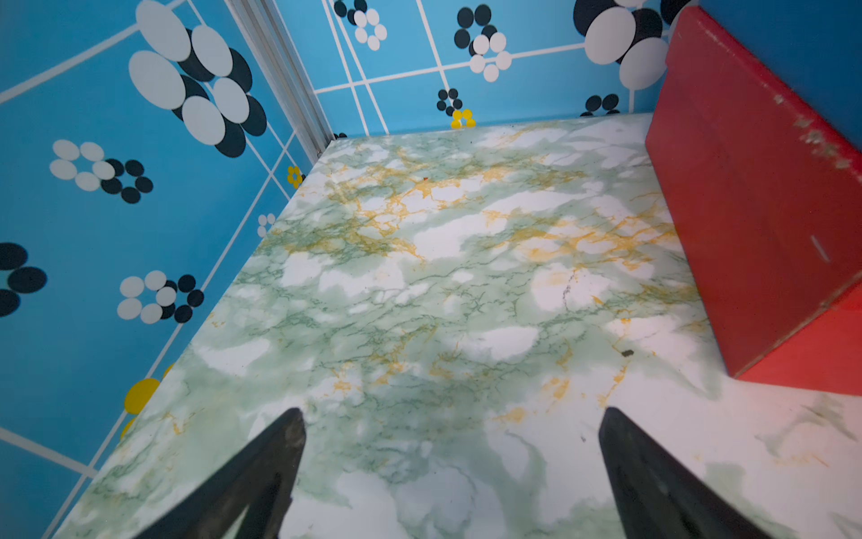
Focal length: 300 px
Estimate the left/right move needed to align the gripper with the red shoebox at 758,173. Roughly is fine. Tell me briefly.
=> About 7 inches right, I think.
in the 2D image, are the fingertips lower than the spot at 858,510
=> No.
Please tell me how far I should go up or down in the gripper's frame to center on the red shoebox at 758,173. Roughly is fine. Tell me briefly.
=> Looks like 2 inches up.
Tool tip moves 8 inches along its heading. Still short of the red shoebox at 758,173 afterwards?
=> No
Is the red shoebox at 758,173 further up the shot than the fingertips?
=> Yes.
